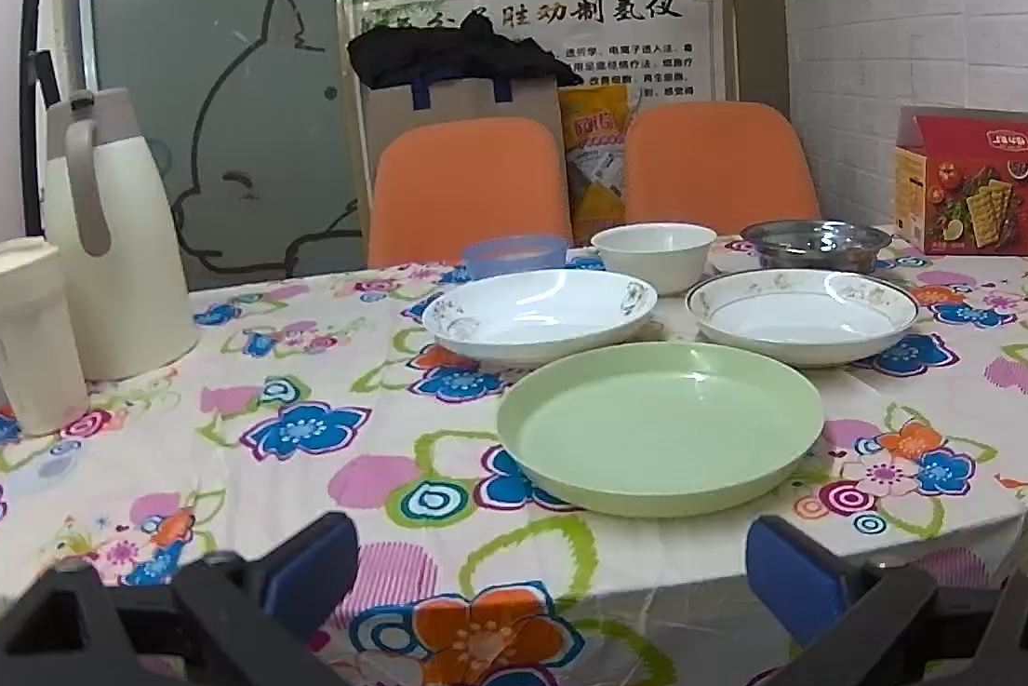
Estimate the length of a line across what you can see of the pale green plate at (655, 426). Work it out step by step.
Real span ≈ 17.5 cm
Opposite edges: (498, 430), (821, 430)
Apparent span = 821 − 498 = 323 px
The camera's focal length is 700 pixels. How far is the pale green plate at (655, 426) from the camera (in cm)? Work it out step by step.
Distance = focal length × real span / apparent span = 700 × 17.5 / 323 = 37.9 cm
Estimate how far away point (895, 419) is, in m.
0.375
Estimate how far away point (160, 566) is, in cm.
29.2
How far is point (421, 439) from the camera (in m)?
0.403
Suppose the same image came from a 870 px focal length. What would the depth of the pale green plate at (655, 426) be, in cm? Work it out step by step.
Distance = focal length × real span / apparent span = 870 × 17.5 / 323 = 47.1 cm
